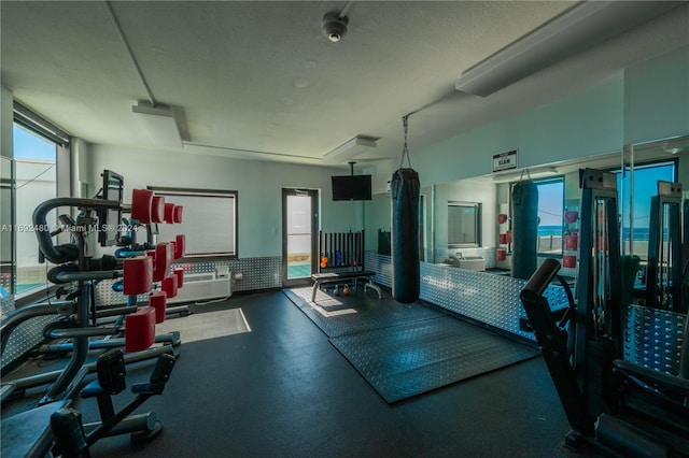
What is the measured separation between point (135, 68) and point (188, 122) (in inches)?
50.1

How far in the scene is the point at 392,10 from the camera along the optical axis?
1630mm

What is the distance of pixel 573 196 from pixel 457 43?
8.45ft

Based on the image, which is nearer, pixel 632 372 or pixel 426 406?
pixel 632 372

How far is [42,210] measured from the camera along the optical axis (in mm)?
1867

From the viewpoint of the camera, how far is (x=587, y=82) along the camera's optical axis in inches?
98.2

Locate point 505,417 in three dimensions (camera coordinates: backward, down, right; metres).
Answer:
(-1.99, 1.42, 1.21)

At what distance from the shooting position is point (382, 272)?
598 centimetres

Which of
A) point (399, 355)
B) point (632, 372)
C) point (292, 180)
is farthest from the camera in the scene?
point (292, 180)

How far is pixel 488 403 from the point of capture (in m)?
2.15

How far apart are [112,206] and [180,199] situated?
10.2ft

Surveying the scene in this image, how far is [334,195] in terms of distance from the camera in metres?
5.68

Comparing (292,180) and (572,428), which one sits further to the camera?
(292,180)

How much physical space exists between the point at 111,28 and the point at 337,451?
3.16 metres

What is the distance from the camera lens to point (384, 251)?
6000 millimetres

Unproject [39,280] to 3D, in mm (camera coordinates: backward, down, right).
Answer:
(-3328, 642, -3830)

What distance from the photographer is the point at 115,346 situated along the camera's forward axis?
2.87m

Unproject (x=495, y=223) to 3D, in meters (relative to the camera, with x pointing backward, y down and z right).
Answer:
(-4.89, -0.11, 2.79)

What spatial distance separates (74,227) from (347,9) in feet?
8.16

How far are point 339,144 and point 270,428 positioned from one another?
395 centimetres

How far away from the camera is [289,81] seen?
8.07ft

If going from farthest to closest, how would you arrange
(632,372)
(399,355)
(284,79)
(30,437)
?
1. (399,355)
2. (284,79)
3. (632,372)
4. (30,437)

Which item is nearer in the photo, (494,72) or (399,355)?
(494,72)
